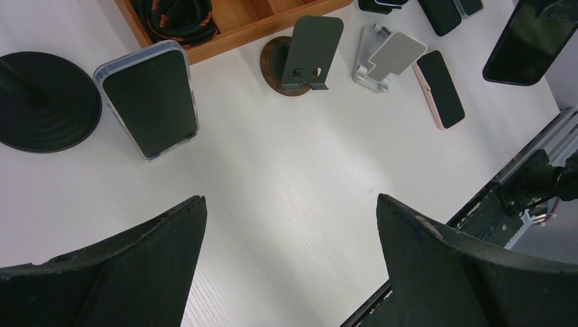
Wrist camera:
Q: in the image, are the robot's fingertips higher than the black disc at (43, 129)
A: no
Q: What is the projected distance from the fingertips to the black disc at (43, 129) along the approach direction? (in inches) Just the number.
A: 6.0
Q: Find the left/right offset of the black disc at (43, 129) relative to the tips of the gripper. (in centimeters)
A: 27.0 left
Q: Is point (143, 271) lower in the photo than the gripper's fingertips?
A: yes
